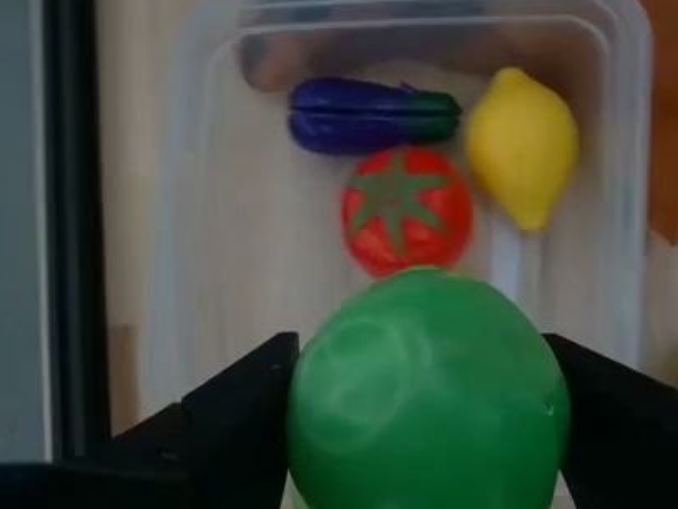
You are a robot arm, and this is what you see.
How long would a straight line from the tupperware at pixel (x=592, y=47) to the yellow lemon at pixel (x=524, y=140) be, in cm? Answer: 3.8 cm.
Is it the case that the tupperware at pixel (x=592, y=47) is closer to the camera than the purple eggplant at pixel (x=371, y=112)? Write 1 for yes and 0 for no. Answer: 1
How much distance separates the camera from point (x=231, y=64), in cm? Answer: 27.6 cm.
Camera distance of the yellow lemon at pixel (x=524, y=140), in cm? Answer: 19.7 cm.
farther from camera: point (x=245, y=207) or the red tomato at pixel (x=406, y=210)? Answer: Point (x=245, y=207).
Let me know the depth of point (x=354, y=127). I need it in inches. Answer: 8.9 in.
